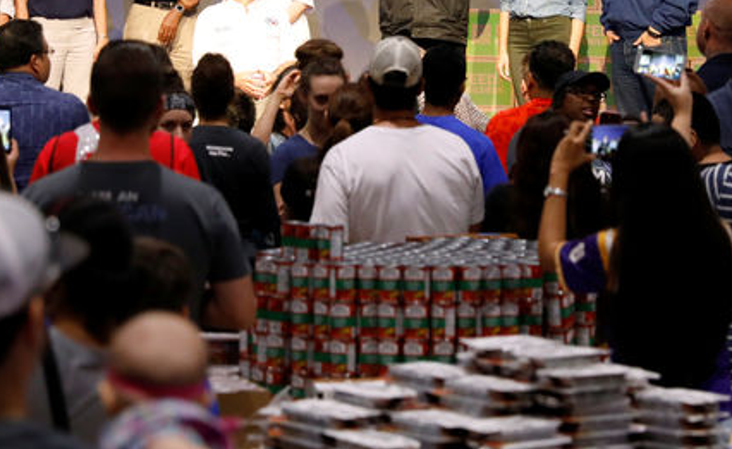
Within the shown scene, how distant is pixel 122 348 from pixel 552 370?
198 cm

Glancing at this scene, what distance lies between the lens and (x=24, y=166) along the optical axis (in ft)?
38.8

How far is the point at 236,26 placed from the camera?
1863 centimetres

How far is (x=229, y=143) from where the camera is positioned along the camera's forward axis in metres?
10.7

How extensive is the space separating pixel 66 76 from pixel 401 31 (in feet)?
6.40

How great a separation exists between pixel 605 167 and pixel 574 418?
3363 millimetres

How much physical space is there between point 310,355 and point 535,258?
68cm

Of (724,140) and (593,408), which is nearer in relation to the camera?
(593,408)

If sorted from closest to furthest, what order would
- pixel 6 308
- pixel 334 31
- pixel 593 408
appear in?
pixel 6 308
pixel 593 408
pixel 334 31

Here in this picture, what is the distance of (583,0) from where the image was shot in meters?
20.0

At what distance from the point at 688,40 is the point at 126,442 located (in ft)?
56.8

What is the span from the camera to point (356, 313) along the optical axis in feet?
25.1

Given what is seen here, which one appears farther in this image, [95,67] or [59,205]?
[95,67]

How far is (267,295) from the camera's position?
7910 millimetres

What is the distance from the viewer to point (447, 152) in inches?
373

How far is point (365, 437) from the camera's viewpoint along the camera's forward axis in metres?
6.16

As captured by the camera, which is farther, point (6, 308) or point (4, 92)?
point (4, 92)

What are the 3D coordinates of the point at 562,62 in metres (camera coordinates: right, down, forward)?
(0.76, -0.63, 13.14)

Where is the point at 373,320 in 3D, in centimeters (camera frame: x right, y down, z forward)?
(2, 22, 762)

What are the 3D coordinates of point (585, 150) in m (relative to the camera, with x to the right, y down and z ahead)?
(0.55, -0.19, 8.56)

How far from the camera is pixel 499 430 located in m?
6.10

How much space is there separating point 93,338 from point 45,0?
46.7ft

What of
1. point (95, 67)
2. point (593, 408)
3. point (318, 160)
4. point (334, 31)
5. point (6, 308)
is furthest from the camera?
point (334, 31)
